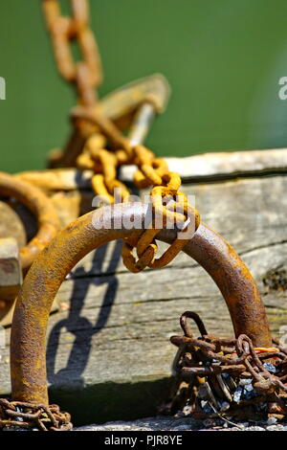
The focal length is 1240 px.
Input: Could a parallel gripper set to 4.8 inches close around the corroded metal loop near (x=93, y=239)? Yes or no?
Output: No.
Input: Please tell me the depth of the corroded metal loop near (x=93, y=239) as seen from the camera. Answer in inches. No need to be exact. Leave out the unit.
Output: 37
